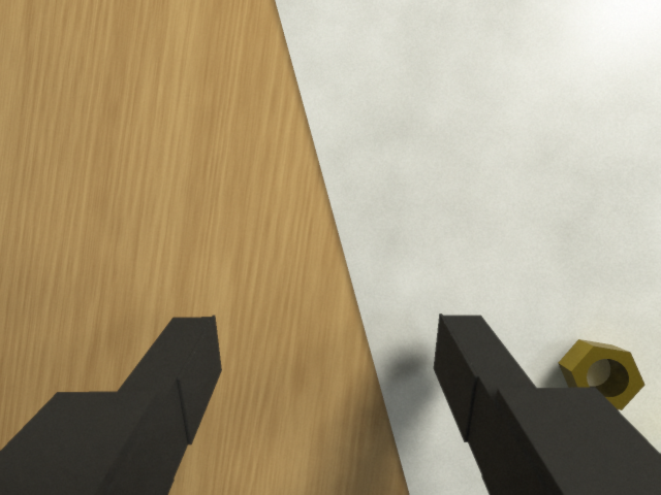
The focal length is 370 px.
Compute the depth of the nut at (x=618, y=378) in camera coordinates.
approx. 127 millimetres

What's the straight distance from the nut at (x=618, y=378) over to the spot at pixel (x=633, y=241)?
approx. 48 millimetres

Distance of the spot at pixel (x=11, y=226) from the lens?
approx. 172 millimetres

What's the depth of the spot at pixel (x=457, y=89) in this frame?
approx. 141 millimetres

